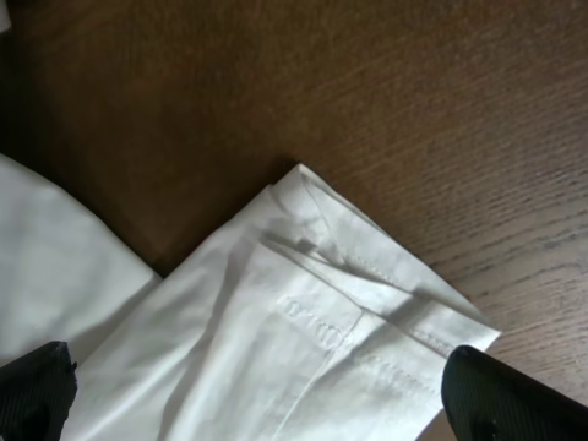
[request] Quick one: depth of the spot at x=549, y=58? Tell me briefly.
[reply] About 148mm from the camera.
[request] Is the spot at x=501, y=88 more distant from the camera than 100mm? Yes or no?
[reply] yes
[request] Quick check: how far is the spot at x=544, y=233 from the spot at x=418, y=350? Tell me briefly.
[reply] roughly 68mm
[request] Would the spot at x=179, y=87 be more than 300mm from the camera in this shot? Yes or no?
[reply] no
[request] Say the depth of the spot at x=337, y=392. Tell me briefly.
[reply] About 181mm from the camera.
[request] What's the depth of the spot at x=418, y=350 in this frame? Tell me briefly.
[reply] The spot at x=418, y=350 sits about 173mm away.
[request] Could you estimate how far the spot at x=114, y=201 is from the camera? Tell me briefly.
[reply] Depth: 178mm.
